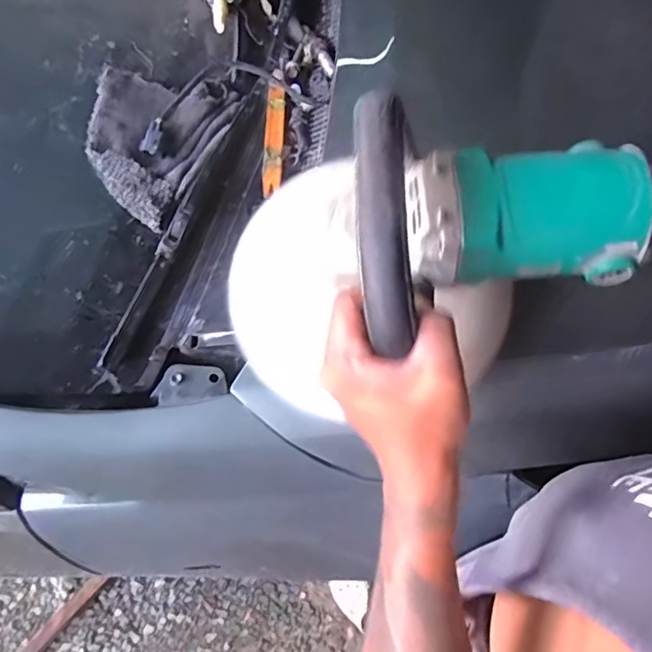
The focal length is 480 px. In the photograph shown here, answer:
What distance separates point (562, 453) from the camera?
454mm

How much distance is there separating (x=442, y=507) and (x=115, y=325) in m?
0.346

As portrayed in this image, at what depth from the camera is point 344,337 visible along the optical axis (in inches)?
10.66

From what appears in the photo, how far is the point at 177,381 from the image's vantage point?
0.466 metres

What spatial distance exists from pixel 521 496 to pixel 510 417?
0.134 metres

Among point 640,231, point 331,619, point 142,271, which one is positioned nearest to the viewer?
point 640,231

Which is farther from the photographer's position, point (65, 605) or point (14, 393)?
point (65, 605)

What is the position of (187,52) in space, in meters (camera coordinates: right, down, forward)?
(-0.164, -0.322, 0.579)

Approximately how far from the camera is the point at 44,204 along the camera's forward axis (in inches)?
18.08

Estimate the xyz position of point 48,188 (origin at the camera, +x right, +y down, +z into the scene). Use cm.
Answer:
(-26.3, -13.0, 46.3)

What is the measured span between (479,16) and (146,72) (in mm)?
481

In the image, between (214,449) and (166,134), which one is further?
(166,134)

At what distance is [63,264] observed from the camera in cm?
45.8

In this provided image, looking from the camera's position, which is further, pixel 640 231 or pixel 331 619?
pixel 331 619

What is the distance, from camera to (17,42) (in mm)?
495

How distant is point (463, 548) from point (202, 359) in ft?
1.245

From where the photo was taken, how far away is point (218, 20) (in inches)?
22.53

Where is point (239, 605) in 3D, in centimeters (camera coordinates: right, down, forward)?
(-21.7, 70.3, 120.7)

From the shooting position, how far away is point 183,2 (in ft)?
1.953

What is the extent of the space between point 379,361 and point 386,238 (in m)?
0.067

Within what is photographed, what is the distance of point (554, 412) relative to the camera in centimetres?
44.1

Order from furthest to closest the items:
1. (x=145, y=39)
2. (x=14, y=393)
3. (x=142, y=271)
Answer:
(x=145, y=39), (x=142, y=271), (x=14, y=393)

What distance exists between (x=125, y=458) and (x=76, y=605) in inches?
40.94
